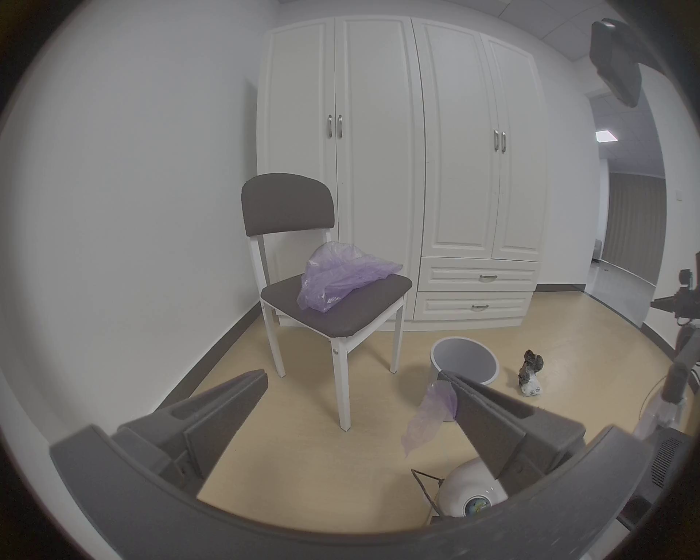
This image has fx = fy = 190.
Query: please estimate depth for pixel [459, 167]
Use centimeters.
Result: about 71 centimeters
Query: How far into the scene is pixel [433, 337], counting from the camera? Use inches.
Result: about 39 inches
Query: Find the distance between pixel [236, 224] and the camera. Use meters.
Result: about 0.99 meters
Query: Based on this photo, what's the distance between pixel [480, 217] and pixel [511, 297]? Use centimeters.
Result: about 53 centimeters
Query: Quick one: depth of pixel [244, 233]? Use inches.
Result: about 42 inches
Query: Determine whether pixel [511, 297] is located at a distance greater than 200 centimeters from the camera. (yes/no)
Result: no
